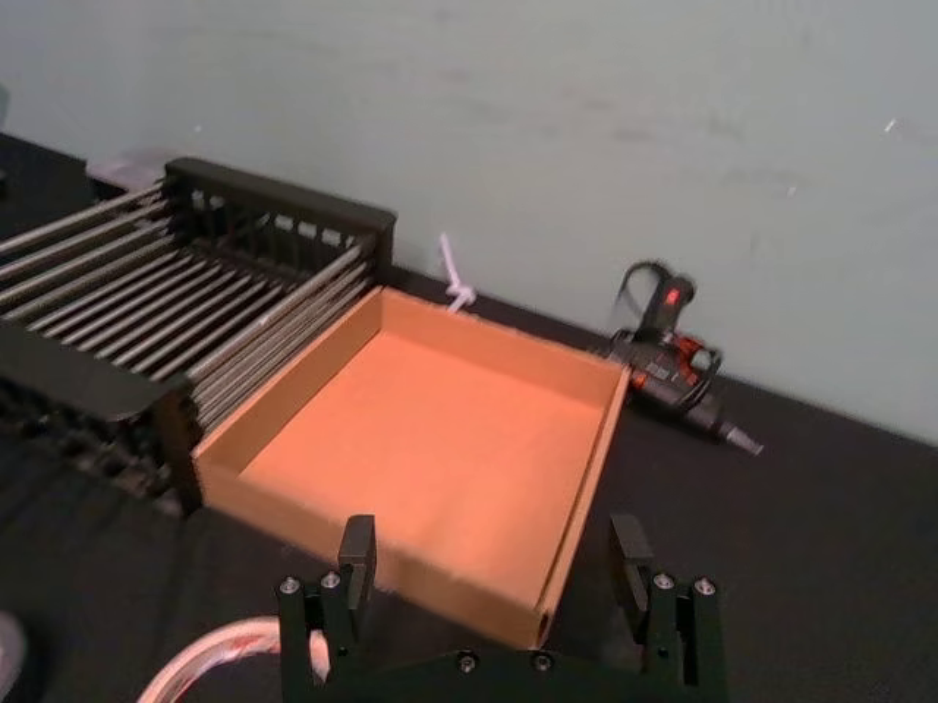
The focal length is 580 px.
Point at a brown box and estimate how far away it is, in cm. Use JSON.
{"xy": [460, 428], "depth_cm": 39.2}
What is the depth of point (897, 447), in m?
0.42
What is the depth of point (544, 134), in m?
0.45
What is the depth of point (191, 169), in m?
0.48
